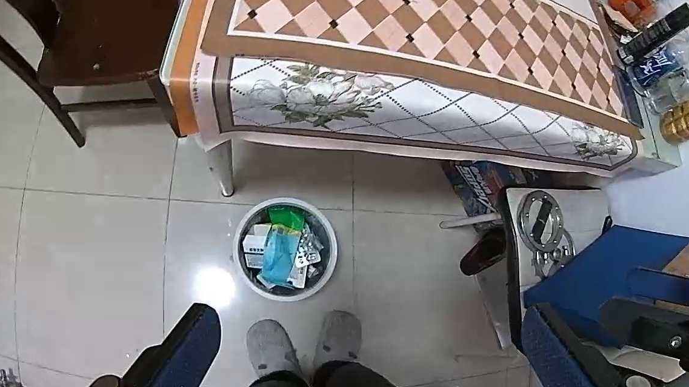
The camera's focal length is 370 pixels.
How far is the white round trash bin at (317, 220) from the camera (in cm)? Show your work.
Actual span ≈ 25.1 cm
Edge pixels: (234, 249), (337, 249)
Apparent span = 337 - 234 = 103 px
Depth = focal length * actual span / apparent span = 370 * 25.1 / 103 = 90.2 cm
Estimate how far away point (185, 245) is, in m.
1.027
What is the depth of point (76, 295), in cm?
86.7
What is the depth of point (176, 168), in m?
1.070
